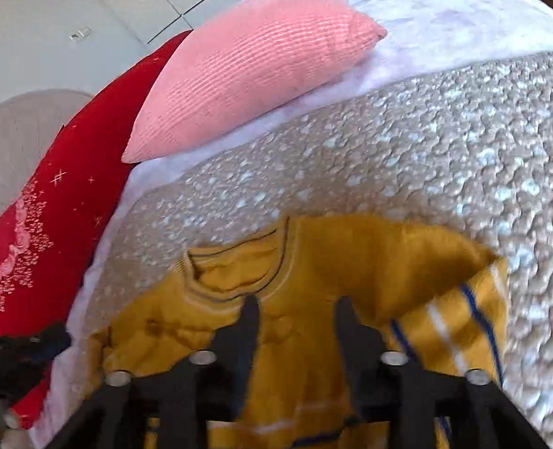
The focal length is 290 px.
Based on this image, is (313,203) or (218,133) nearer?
(313,203)

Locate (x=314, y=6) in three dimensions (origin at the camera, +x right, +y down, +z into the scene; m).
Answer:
(0.037, -0.243, 0.250)

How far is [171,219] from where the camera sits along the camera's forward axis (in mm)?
377

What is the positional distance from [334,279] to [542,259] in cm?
14.4

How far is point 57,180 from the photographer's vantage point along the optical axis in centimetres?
44.7

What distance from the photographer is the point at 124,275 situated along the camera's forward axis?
37.4 centimetres

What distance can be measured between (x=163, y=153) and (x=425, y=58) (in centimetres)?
40.3

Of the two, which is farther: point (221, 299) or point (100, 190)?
point (100, 190)

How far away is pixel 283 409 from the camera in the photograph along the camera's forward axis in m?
0.155

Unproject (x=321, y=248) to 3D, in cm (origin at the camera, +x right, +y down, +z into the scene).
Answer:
(3.3, 1.7, 20.5)

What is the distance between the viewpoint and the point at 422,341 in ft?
0.401

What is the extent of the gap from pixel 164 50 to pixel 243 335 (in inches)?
40.22

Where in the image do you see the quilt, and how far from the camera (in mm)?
(534, 187), 142 mm

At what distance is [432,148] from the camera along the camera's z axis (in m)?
0.210

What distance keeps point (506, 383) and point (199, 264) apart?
0.274 m

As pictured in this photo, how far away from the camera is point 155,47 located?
5.732ft

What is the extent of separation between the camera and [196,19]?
1.557m

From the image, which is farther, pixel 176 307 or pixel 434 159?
pixel 176 307
